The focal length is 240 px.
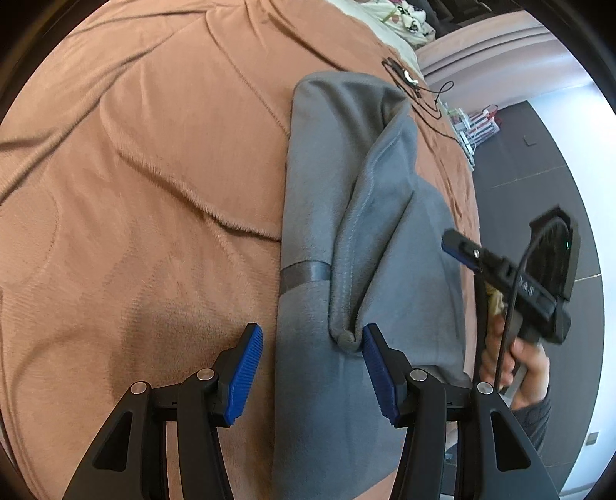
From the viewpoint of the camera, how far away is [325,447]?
0.103m

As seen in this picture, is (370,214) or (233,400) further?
(370,214)

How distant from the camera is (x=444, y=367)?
17.3 centimetres

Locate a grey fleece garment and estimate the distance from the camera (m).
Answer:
[327, 200], 0.140 m

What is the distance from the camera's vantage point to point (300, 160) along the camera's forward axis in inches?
5.77

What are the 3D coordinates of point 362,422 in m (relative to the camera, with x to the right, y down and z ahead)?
(0.034, 0.099, 0.123)

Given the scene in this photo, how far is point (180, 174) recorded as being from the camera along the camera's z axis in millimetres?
107

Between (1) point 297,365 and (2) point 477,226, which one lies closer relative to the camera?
(1) point 297,365

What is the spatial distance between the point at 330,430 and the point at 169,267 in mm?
119

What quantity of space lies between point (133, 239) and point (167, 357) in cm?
5.7

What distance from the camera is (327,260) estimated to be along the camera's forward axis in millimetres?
130

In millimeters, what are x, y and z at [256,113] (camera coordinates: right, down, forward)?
(-40, -115, 149)

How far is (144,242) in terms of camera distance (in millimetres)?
92

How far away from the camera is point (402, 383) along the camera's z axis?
0.071m

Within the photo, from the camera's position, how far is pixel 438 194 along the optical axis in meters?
0.312

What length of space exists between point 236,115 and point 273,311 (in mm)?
136

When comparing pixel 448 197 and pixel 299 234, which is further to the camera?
pixel 448 197

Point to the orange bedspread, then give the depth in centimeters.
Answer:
[134, 173], 9.1 centimeters

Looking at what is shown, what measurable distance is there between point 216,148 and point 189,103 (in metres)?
0.044

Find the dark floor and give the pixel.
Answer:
[539,153]
